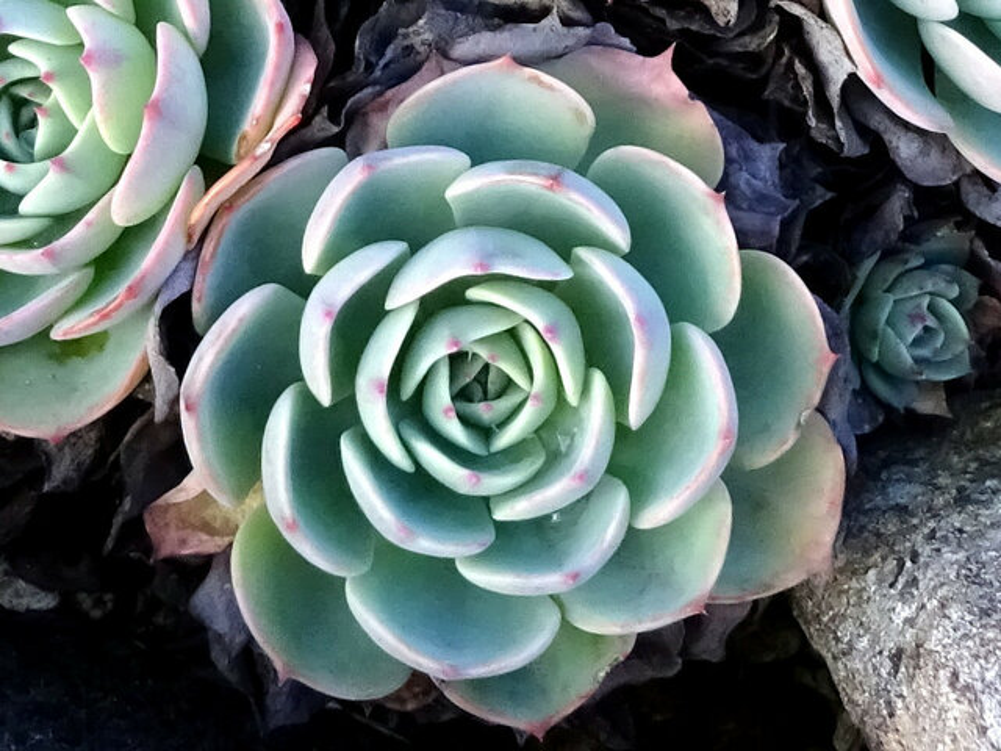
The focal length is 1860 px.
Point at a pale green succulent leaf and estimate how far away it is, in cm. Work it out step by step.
Position in the image: (238, 388)
Opposite edges: (210, 492), (269, 285)
Size in the image = sqrt((269 - 210)**2 + (492 - 285)**2) = 215 px
Physical size ~ 3.8 cm
Distance = focal length * physical size / size in the image = 1860 * 3.8 / 215 = 32.9 cm
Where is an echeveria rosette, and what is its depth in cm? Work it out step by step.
Position in the image: (505, 391)
Opposite edges: (261, 645), (721, 152)
Size in the image = sqrt((721 - 261)**2 + (645 - 152)**2) = 674 px
Physical size ~ 12.0 cm
Distance = focal length * physical size / size in the image = 1860 * 12.0 / 674 = 33.1 cm
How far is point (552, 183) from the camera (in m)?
0.31
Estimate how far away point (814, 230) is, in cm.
40.3
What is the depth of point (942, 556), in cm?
36.6
